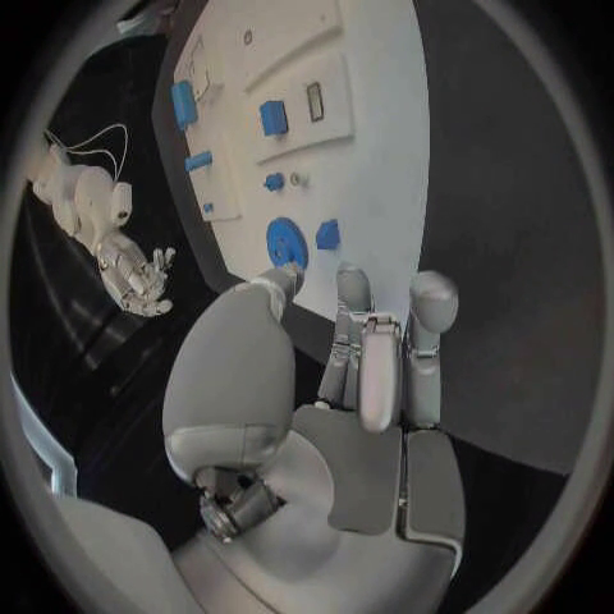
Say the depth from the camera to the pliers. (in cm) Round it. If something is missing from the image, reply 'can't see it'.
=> can't see it
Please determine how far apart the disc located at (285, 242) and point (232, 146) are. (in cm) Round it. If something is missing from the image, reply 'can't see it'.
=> 13 centimetres.
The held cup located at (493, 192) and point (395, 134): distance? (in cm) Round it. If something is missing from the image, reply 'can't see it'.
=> can't see it
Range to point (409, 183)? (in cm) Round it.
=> 9 centimetres.
